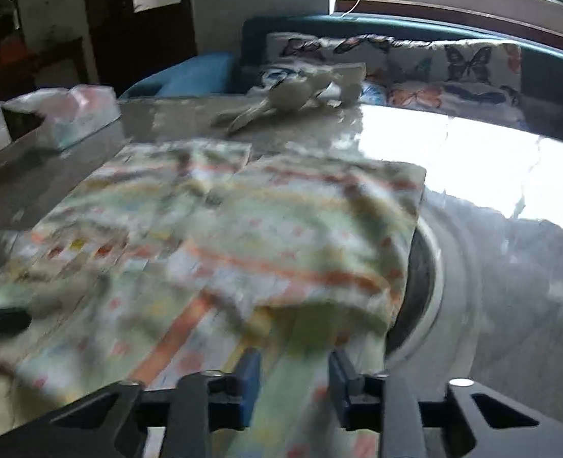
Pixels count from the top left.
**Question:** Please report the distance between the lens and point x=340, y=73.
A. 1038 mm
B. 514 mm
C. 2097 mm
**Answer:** B. 514 mm

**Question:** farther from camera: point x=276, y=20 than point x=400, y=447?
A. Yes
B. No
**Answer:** A. Yes

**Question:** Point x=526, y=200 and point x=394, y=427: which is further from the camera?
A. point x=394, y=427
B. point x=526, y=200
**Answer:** B. point x=526, y=200

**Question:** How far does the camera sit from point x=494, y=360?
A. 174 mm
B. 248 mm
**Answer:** A. 174 mm

